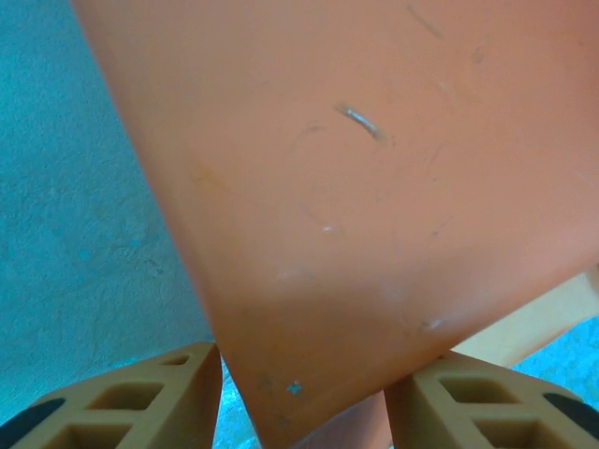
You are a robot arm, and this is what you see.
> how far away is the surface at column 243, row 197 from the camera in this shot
I'd say 6.2 cm.
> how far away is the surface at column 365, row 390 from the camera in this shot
I'd say 6.8 cm.
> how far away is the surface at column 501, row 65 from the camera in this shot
I'd say 6.8 cm.
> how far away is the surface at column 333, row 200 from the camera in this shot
I'd say 6.2 cm.
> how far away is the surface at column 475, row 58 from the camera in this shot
I'd say 6.7 cm.
